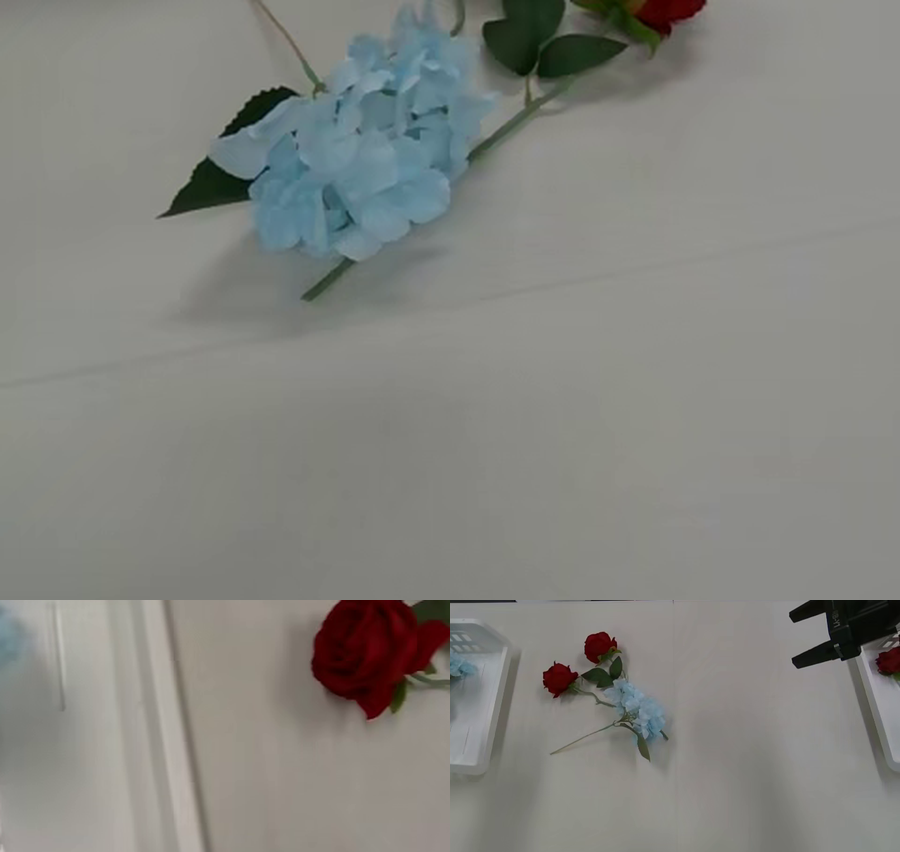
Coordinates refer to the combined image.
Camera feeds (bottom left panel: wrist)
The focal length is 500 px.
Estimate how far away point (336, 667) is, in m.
0.337
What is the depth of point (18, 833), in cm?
28.7
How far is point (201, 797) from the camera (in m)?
0.329
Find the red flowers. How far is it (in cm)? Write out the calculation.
Position in the image: (369, 646)
Endpoints: (337, 695), (406, 604)
Apparent size = √((406 - 337)² + (695 - 604)²) = 114 px
Real size ≈ 7.9 cm
Depth = focal length · real size / apparent size = 500 · 7.9 / 114 = 34.6 cm
